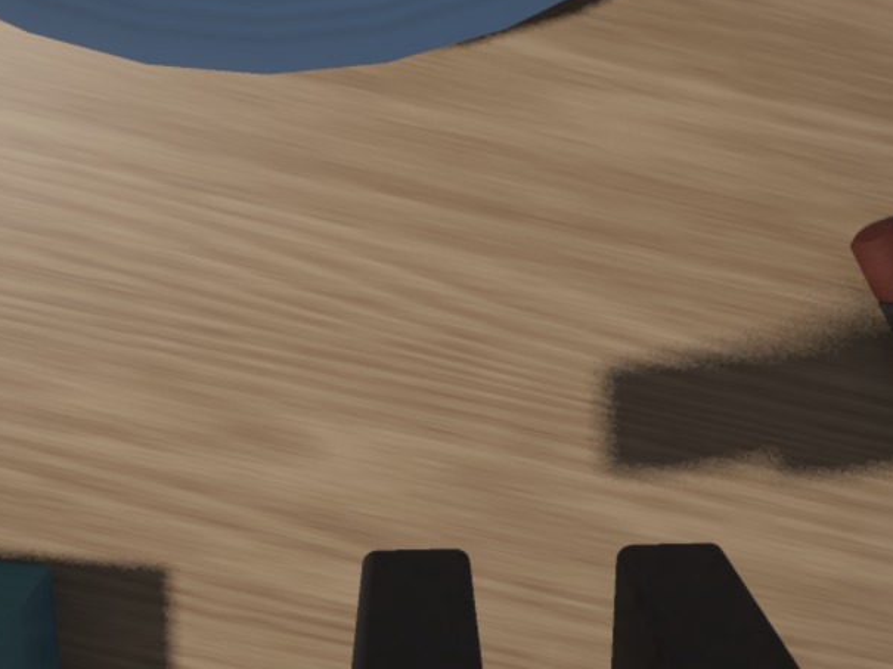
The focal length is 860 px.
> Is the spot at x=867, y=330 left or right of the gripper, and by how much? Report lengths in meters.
right 0.059 m
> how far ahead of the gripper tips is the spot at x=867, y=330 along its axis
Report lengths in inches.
1.7 in
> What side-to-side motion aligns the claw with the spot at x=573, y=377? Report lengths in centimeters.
right 1.2 cm
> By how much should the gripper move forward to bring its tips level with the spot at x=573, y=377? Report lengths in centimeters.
4.8 cm
